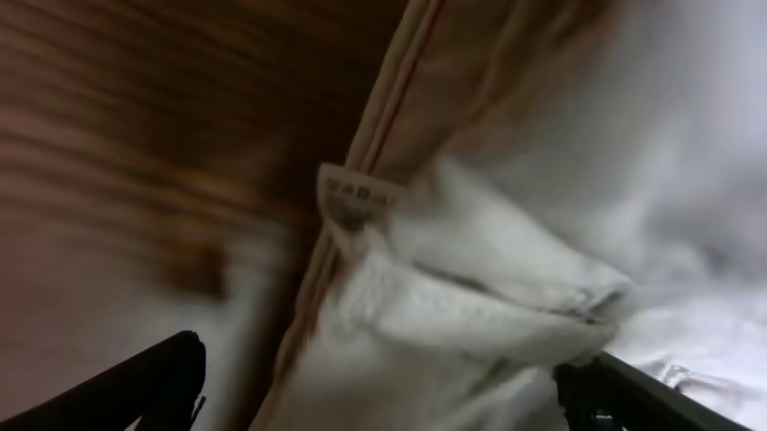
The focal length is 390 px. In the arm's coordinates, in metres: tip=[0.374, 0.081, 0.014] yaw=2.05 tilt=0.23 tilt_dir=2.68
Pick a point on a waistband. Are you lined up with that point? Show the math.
Waistband: at (386, 114)
Going straight down, the gripper lands at: (375, 334)
Offset right in the image ≈ 0.005 m
Offset up in the image ≈ 0.055 m
Image right, in the arm's axes = (cos(yaw), sin(yaw)) = (cos(2.05), sin(2.05)) = (-0.461, 0.887)
Image up, in the arm's axes = (-sin(yaw), cos(yaw)) = (-0.887, -0.461)
Move = offset right · image right + offset up · image up = 0.005 · (-0.461, 0.887) + 0.055 · (-0.887, -0.461) = (-0.051, -0.021) m
New position = tip + move = (0.374, 0.081) + (-0.051, -0.021) = (0.323, 0.060) m
Distance to move = √((-0.051)² + (-0.021)²) = 0.055 m
Lined up (within 0.02 m)? 0.055 ≥ 0.02, so no
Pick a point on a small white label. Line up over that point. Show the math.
Small white label: at (356, 198)
Going straight down, the gripper lands at: (375, 334)
Offset right in the image ≈ -0.003 m
Offset up in the image ≈ 0.034 m
Image right, in the arm's axes = (cos(yaw), sin(yaw)) = (cos(2.05), sin(2.05)) = (-0.461, 0.887)
Image up, in the arm's axes = (-sin(yaw), cos(yaw)) = (-0.887, -0.461)
Move = offset right · image right + offset up · image up = -0.003 · (-0.461, 0.887) + 0.034 · (-0.887, -0.461) = (-0.029, -0.018) m
New position = tip + move = (0.374, 0.081) + (-0.029, -0.018) = (0.345, 0.063) m
Distance to move = √((-0.029)² + (-0.018)²) = 0.034 m
Lined up before moving (within 0.02 m)? 0.034 ≥ 0.02, so no
